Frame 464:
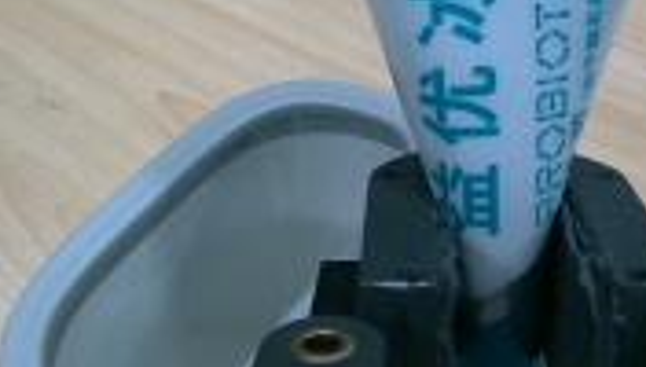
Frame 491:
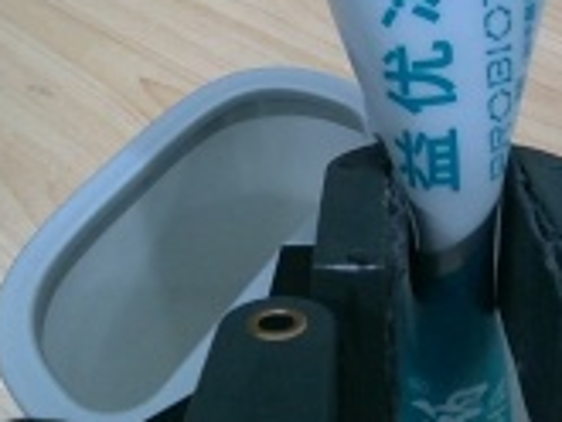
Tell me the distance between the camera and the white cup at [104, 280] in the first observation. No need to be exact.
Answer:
approximately 13 centimetres
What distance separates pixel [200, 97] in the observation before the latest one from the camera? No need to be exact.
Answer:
approximately 30 centimetres
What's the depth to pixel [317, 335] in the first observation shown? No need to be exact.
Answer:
approximately 7 centimetres
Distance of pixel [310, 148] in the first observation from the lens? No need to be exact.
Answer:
approximately 15 centimetres
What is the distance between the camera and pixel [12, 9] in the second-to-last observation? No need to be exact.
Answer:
approximately 33 centimetres
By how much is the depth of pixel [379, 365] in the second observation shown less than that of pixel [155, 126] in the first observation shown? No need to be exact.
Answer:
21 centimetres
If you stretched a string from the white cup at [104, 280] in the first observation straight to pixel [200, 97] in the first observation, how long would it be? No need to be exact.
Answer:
approximately 17 centimetres
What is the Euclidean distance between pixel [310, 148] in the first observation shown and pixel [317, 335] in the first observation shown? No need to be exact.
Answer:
approximately 8 centimetres
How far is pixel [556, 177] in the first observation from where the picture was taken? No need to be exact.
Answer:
approximately 8 centimetres
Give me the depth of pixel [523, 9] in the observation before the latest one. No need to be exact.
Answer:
approximately 7 centimetres
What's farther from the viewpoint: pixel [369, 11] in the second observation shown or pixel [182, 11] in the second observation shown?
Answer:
pixel [182, 11] in the second observation shown
